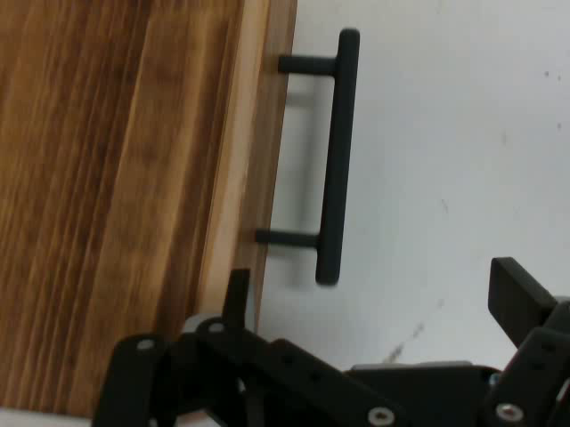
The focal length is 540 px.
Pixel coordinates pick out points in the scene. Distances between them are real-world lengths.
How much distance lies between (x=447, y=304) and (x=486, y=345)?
34 mm

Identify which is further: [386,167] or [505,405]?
[386,167]

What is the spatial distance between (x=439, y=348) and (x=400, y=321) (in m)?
0.029

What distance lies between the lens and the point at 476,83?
414 mm

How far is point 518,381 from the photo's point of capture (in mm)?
102

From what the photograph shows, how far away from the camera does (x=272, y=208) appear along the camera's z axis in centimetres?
38.8

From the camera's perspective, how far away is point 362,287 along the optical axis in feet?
1.220

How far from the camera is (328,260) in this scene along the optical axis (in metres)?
0.340

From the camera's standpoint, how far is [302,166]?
405 millimetres

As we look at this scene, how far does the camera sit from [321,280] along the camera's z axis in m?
0.340

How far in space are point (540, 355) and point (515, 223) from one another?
293 mm

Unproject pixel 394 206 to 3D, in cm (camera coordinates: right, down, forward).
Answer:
(7.9, -0.4, 38.8)

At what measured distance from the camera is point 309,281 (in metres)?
0.377

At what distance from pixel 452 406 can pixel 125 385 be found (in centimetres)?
6.5

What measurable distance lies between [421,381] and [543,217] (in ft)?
1.016

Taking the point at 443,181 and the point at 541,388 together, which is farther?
the point at 443,181

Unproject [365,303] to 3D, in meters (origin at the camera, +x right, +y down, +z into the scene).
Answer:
(0.055, 0.062, 0.368)

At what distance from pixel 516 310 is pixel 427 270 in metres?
0.209

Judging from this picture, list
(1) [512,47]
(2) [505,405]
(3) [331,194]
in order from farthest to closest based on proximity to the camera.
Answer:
(1) [512,47] → (3) [331,194] → (2) [505,405]

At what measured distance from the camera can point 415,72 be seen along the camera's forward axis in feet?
1.378

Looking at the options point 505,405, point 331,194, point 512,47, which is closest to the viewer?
point 505,405

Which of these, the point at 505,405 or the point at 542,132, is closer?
the point at 505,405

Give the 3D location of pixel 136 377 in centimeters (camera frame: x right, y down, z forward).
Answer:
(-3.1, 3.5, 11.3)
